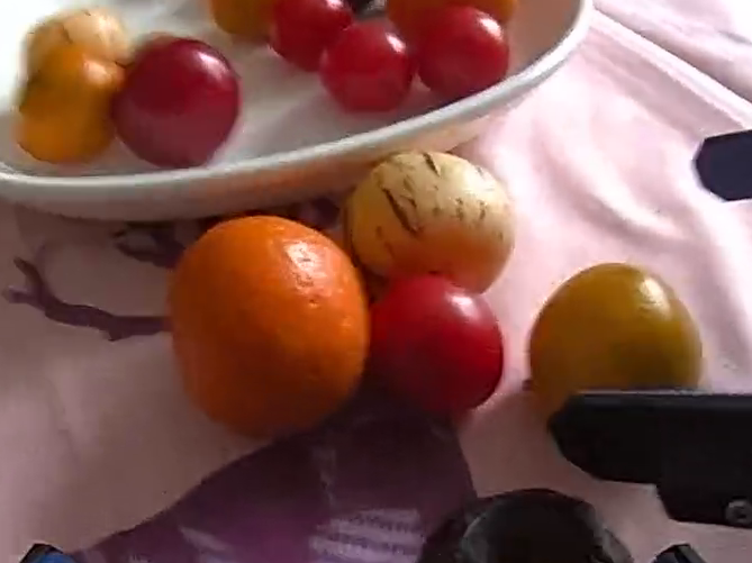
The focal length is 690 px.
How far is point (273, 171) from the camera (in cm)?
15.3
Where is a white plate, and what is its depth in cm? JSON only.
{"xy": [290, 125], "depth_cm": 21.0}
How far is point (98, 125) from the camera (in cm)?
19.2
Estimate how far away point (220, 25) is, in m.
0.240
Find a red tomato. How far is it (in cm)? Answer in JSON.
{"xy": [434, 333], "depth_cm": 13.8}
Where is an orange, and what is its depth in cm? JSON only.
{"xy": [265, 302], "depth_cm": 12.9}
